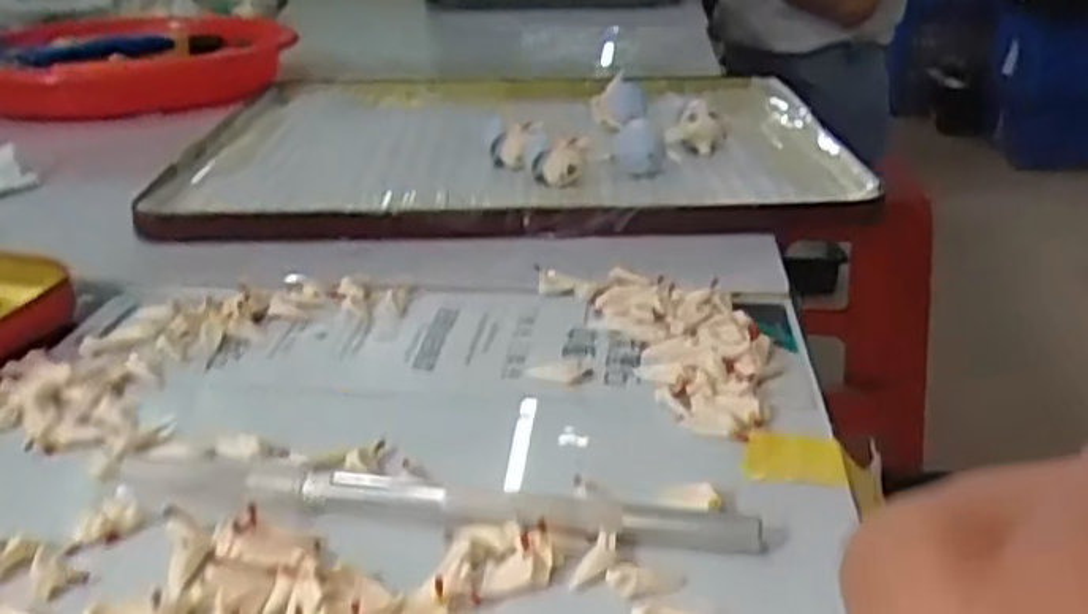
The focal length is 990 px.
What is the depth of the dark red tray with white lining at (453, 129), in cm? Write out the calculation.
Edge pixels: (136, 194), (883, 185)
Real size ≈ 37.0 cm
Size in pixels = √((883 − 136)² + (194 − 185)²) = 747 px
Distance from the camera = focal length × real size / size in pixels = 990 × 37.0 / 747 = 49.0 cm
